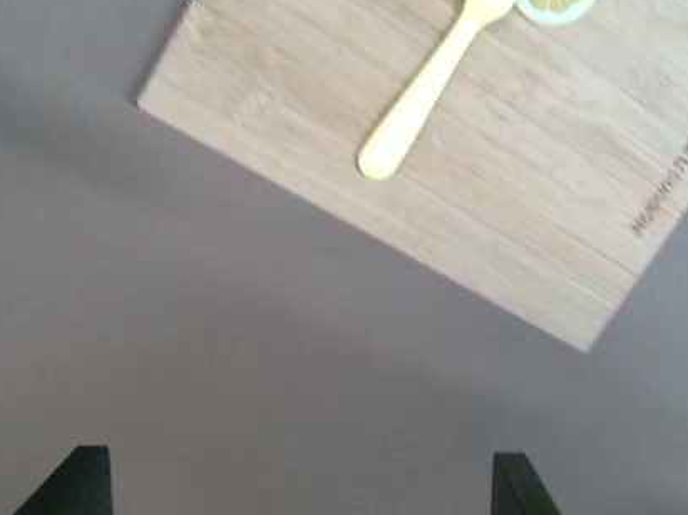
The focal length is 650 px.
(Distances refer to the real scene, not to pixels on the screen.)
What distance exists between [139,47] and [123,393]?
211mm

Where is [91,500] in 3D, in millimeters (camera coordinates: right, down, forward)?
(-55, 53, 142)

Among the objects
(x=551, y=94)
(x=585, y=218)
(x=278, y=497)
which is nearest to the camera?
(x=551, y=94)

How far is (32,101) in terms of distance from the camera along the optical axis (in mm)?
350

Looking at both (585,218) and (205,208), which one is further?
(585,218)

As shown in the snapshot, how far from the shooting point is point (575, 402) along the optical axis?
471 mm

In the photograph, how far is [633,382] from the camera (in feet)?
1.557

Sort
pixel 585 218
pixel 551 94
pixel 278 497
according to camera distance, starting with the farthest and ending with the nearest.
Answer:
pixel 278 497
pixel 585 218
pixel 551 94

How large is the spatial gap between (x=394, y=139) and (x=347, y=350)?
5.66 inches

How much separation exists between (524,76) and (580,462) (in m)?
0.292

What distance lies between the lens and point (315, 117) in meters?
0.363

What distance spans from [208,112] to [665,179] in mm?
288

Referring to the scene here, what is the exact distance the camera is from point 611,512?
1.665 ft

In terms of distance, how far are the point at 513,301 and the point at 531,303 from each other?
0.043ft

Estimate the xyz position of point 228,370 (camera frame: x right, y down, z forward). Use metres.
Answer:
(-0.074, 0.072, 0.417)

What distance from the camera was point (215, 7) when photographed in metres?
0.337

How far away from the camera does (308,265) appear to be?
0.406 meters

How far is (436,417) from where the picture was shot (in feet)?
1.491

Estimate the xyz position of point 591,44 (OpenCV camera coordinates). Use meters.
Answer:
(0.146, -0.126, 0.377)

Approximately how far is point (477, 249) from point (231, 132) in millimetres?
166

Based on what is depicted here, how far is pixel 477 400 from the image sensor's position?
45.7 centimetres

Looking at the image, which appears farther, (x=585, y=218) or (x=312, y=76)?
(x=585, y=218)

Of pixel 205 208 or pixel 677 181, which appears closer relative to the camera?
pixel 205 208
